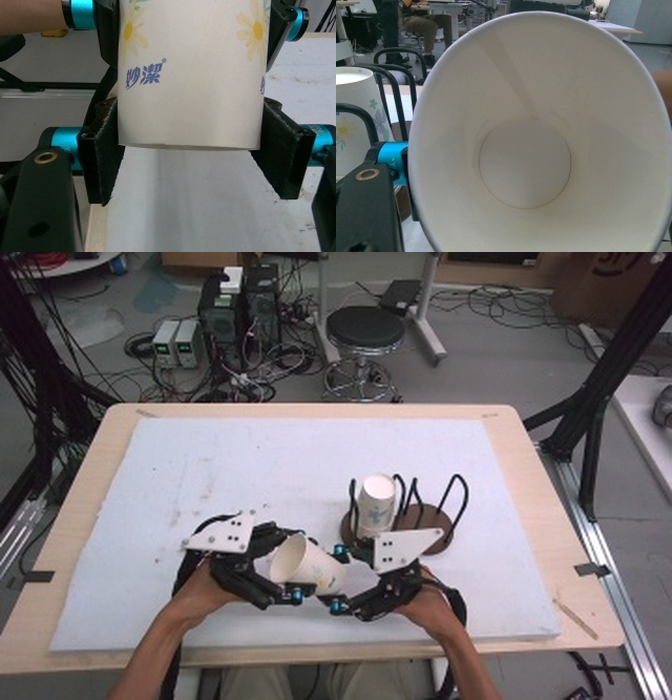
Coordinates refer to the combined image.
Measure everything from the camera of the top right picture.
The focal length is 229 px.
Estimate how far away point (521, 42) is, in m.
0.081
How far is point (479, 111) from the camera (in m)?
0.093
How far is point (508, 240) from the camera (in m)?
0.078
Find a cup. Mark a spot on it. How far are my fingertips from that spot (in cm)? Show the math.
Where the fingertips would meet: at (523, 141), depth ≈ 11.4 cm
Cup: at (534, 130), depth ≈ 10.8 cm
Forward = object depth − fingertip depth = 10.8 − 11.4 = -0.6 cm
Right of the fingertips ≈ 0.5 cm
Down from the fingertips ≈ -0.5 cm
Straight-line distance = √(forward² + right² + down²) = √((-0.6)² + 0.5² + (-0.5)²) = 0.9 cm
